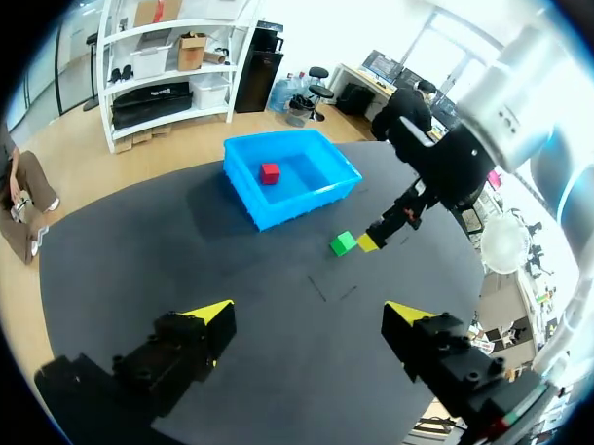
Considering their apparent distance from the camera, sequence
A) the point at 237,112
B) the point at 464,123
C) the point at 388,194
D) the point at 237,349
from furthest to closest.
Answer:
the point at 237,112
the point at 388,194
the point at 237,349
the point at 464,123

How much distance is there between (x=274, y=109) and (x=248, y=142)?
198.7cm

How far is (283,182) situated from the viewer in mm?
409

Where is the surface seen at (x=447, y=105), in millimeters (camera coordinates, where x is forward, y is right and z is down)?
(1756, 1871, -1518)

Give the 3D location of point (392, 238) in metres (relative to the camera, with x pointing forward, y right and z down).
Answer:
(0.436, 0.221, 0.035)

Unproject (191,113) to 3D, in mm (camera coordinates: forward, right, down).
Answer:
(1365, -886, -907)

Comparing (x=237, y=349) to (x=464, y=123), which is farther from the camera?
(x=237, y=349)

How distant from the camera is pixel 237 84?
139.2 centimetres

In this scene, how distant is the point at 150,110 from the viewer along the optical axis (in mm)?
1101

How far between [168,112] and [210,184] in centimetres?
149.3

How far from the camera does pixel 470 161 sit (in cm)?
13.4

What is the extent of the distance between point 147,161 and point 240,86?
40.99 inches

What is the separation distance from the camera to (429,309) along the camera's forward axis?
357 millimetres

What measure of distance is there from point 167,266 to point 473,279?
32.56 inches

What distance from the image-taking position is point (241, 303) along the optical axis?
10.16 inches

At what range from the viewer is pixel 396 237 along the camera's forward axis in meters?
0.443

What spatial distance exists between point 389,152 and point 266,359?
2.532ft

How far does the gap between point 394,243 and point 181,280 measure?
0.426 meters

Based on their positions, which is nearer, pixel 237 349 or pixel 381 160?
pixel 237 349

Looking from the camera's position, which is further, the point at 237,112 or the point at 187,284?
the point at 237,112

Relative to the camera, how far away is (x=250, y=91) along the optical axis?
163.0 centimetres

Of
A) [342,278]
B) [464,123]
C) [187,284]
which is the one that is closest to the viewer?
[464,123]

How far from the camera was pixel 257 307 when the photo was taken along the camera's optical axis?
264 millimetres
